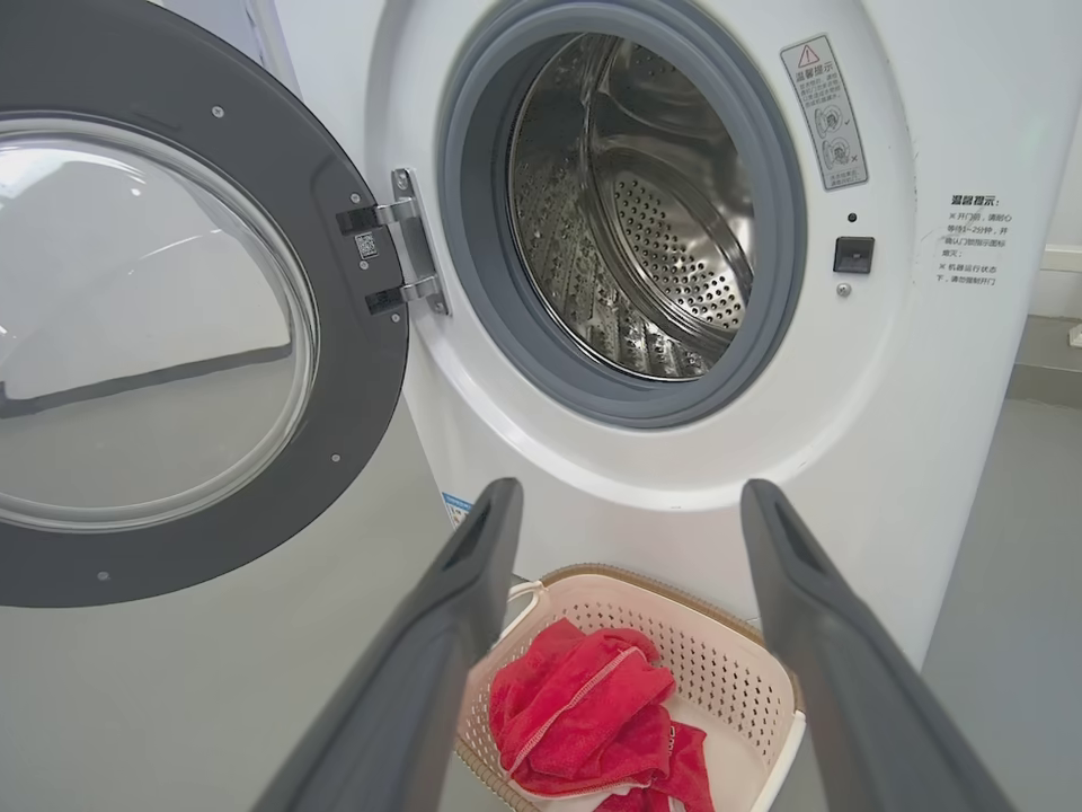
What's the overall length of the printed notice at pixel (x=976, y=227)?
Options: 0.079 meters | 0.044 meters | 0.025 meters
Answer: 0.044 meters
Now determine: the printed notice at pixel (x=976, y=227) or the basket at pixel (x=735, y=700), which is farther from the camera?
Options: the printed notice | the basket
Answer: the basket
What's the distance from my viewpoint to the printed warning sticker at pixel (x=810, y=63)?
Options: 0.566 meters | 0.289 meters | 1.111 meters
Answer: 0.289 meters
